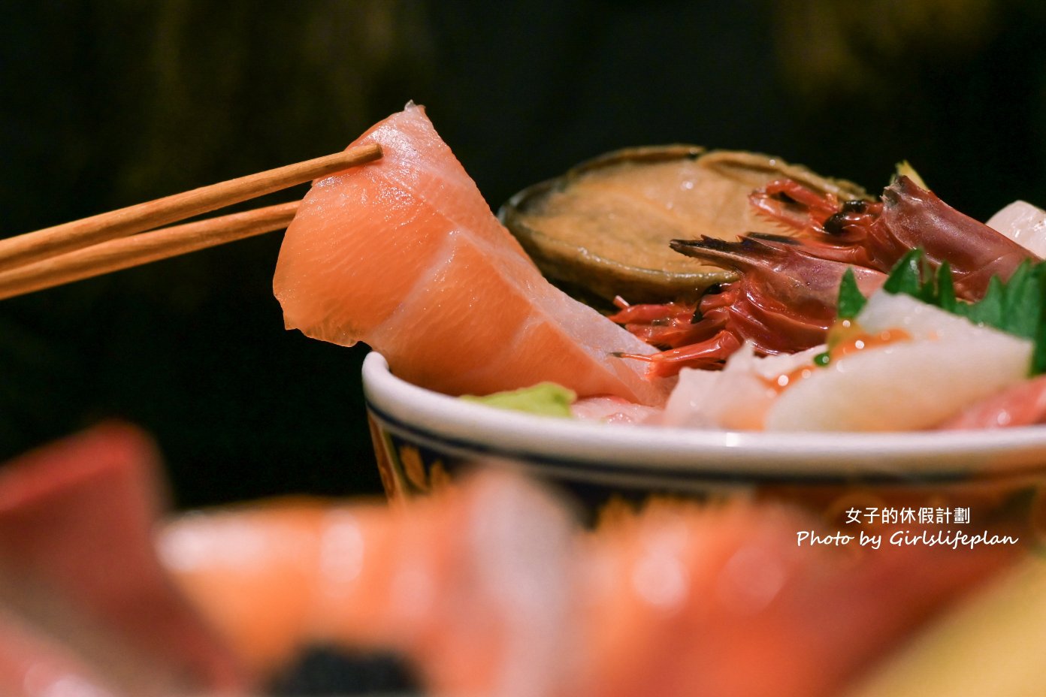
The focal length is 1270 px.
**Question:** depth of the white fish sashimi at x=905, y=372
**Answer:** 0.202m

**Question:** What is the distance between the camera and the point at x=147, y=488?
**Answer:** 0.123m

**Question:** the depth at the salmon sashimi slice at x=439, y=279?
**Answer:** 0.253m

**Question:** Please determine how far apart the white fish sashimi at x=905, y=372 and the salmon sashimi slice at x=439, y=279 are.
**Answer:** 0.094m

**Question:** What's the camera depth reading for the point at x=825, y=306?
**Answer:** 0.248m

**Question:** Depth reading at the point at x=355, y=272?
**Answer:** 0.250m

